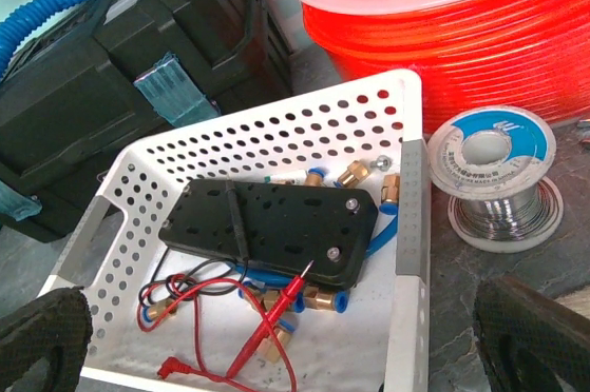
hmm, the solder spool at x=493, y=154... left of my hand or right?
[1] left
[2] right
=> 2
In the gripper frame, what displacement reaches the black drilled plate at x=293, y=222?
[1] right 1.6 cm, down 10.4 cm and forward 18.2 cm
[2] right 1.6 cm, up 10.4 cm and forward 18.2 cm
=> 1
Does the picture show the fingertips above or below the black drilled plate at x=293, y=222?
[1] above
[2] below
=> 2
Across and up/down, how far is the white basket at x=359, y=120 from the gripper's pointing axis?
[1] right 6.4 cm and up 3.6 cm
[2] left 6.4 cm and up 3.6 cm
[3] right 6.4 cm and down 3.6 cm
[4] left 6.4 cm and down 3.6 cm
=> 3
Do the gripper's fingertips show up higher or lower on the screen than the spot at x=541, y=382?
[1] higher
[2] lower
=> 1
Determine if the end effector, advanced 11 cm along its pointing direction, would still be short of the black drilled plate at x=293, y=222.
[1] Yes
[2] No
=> 1
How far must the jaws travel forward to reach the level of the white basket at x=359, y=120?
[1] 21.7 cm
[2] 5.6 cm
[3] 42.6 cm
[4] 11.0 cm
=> 1
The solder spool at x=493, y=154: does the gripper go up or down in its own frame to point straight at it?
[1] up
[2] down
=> 2
